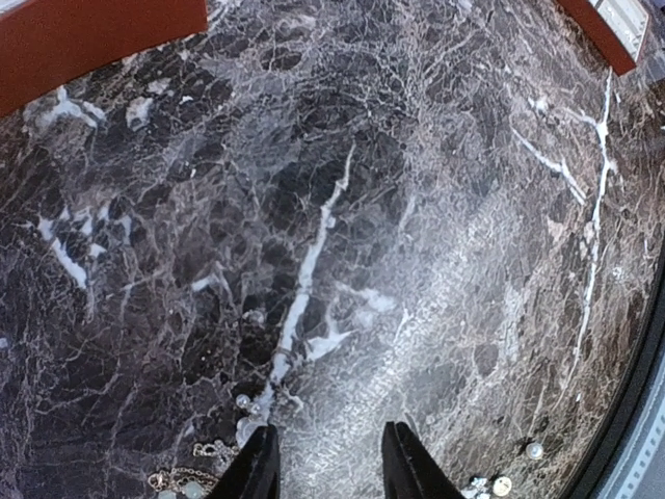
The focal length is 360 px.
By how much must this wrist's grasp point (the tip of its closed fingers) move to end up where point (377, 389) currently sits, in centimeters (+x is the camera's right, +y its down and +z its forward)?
(2.1, 0.6, 5.4)

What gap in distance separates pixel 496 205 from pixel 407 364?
0.09m

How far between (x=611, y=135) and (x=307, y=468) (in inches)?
11.53

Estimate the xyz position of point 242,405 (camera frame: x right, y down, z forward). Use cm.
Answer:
(-3.3, 6.4, 13.5)

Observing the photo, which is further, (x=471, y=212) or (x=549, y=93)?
(x=549, y=93)

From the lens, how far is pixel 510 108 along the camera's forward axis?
0.575 ft

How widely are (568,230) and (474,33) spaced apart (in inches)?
5.16

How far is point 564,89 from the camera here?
189 mm

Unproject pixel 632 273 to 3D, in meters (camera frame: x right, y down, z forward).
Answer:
(0.221, 0.017, 0.189)

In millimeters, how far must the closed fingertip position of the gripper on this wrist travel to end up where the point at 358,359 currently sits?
56

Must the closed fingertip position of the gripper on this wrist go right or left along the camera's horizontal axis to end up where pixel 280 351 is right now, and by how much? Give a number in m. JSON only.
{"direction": "left", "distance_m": 0.020}

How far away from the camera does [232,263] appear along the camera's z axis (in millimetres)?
140

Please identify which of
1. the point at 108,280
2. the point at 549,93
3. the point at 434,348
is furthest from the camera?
the point at 549,93

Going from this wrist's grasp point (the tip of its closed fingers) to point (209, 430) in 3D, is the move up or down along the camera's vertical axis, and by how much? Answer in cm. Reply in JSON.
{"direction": "down", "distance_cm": 2.1}

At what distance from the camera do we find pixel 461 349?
0.16 metres

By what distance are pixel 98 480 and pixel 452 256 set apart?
0.20m

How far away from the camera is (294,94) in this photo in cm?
15.1

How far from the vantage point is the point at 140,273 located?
0.13 meters

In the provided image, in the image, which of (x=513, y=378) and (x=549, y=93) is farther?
(x=549, y=93)

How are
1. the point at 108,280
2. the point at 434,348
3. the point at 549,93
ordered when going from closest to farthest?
the point at 108,280
the point at 434,348
the point at 549,93

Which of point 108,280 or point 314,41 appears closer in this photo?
point 108,280

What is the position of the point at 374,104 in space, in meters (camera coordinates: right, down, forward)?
(0.024, -0.069, 0.158)

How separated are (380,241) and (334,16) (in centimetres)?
12.0

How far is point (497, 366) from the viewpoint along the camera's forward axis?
6.27 inches

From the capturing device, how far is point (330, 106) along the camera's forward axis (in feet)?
0.50

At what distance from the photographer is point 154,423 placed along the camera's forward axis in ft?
0.42

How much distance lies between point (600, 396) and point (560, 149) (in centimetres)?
16.5
